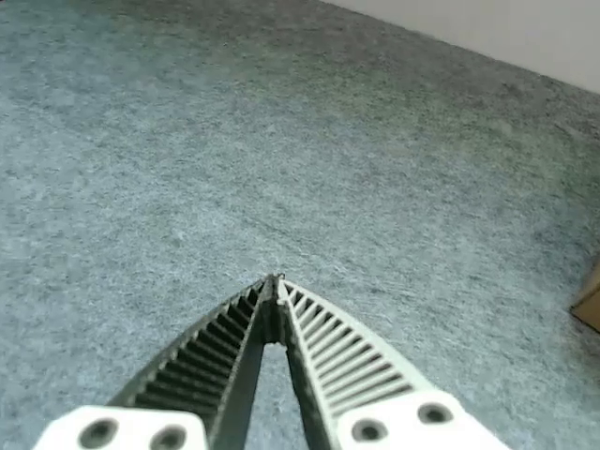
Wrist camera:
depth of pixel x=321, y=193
27.6 centimetres
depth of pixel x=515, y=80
38.4 centimetres
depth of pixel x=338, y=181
28.4 centimetres
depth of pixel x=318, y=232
25.4 centimetres
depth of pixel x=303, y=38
40.7 centimetres
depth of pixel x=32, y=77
33.3 centimetres
